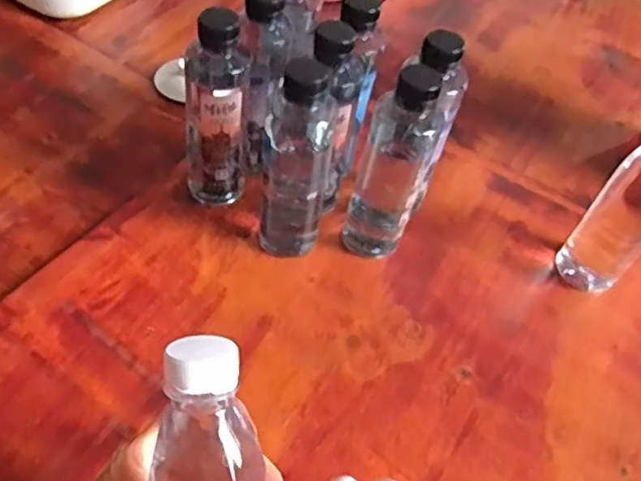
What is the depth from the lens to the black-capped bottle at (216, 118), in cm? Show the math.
Edges: (216, 6), (216, 206)
True size across the view ≈ 17.3 cm
Size in pixels = 206 - 6 = 200 px
Focal length ≈ 630 px
Distance from the camera = focal length * true size / size in pixels = 630 * 17.3 / 200 = 54.5 cm
